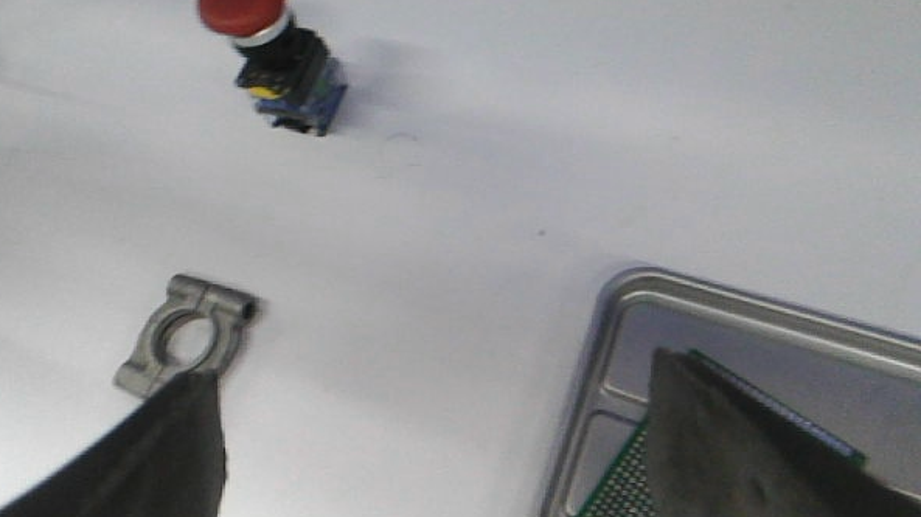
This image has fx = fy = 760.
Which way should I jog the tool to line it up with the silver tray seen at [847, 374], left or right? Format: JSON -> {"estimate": "right"}
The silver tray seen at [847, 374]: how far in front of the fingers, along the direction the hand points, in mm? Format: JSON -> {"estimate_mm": 122}
